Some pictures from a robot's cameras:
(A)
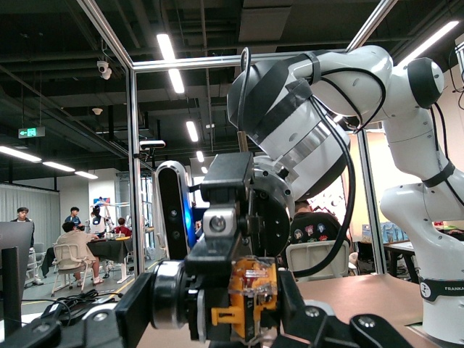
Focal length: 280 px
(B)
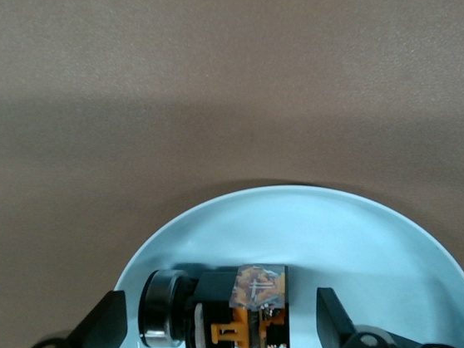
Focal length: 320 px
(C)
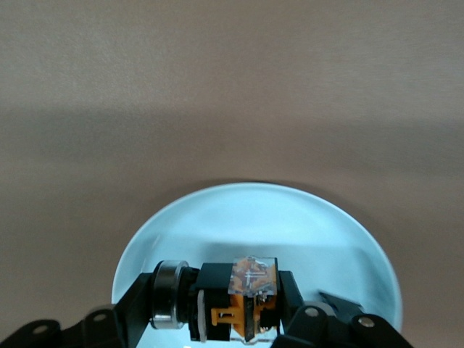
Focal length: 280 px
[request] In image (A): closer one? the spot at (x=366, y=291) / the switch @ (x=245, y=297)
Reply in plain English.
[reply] The closer one is the switch @ (x=245, y=297).
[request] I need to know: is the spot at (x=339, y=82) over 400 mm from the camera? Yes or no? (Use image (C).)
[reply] No
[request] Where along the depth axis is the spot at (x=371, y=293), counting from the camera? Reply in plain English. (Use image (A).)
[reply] The camera is 1113 mm from the spot at (x=371, y=293).
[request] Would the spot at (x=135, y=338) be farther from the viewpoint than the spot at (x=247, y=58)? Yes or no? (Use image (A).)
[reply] No
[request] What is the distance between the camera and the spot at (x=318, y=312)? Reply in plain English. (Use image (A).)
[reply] 110 mm, roughly.
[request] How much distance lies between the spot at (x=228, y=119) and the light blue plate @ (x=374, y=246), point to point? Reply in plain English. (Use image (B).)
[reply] It's about 94 mm.
